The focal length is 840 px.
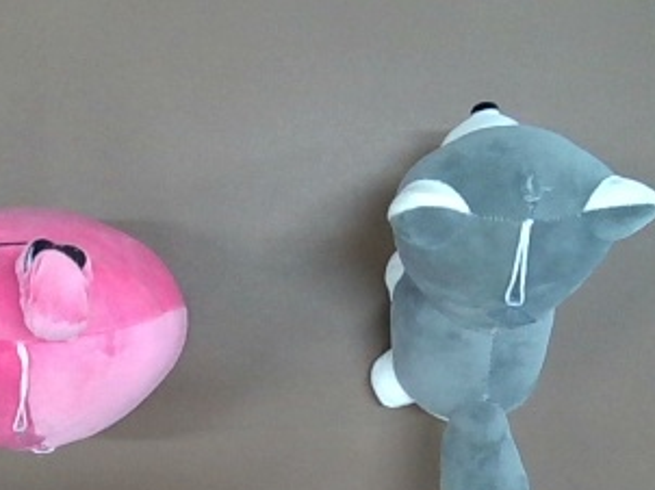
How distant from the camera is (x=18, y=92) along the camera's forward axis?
1.882 ft

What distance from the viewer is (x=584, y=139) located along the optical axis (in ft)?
2.007

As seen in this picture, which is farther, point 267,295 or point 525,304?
point 267,295

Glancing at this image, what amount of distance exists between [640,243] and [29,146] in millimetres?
432

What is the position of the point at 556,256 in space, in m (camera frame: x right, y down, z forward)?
(0.119, 0.008, 0.457)

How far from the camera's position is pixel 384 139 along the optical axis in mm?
599

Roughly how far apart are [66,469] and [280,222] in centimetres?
23.3

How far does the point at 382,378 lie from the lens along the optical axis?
0.582m

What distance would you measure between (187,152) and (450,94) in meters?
0.185

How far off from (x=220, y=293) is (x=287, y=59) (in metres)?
0.167

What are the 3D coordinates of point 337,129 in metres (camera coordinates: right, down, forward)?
(0.005, -0.078, 0.595)

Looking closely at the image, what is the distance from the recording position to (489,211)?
1.461 ft

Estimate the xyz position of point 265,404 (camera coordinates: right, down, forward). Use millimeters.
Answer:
(-44, 113, 587)

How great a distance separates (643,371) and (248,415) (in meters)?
0.283

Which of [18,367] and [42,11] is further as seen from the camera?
[42,11]

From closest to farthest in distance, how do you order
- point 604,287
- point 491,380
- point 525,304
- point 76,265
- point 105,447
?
point 76,265
point 525,304
point 491,380
point 105,447
point 604,287

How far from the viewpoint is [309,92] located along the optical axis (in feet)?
1.949

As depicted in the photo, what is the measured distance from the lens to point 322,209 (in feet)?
1.946

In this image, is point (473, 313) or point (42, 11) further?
point (42, 11)

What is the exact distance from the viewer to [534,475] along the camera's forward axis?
60.5 cm

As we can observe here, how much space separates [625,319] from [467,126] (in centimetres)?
20.6

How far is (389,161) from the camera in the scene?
598mm

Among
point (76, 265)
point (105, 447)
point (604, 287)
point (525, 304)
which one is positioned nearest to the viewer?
point (76, 265)
